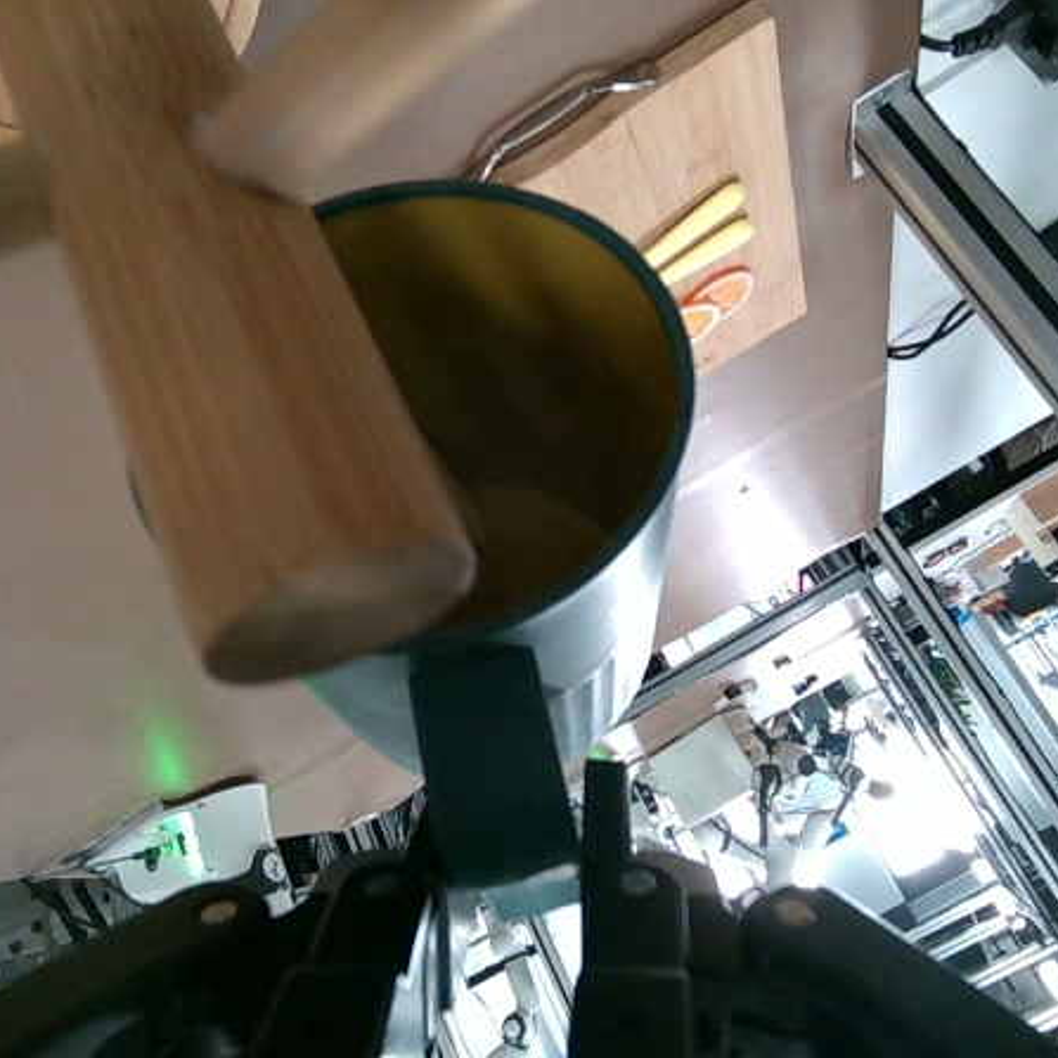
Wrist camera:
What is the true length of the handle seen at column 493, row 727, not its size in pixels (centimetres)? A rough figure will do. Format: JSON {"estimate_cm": 3}
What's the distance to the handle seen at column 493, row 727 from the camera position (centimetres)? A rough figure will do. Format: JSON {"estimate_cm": 12}
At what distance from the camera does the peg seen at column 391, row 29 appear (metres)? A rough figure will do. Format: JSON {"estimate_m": 0.07}
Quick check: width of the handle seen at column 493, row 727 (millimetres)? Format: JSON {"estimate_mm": 18}
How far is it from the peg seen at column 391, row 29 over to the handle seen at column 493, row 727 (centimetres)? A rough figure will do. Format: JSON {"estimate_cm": 9}
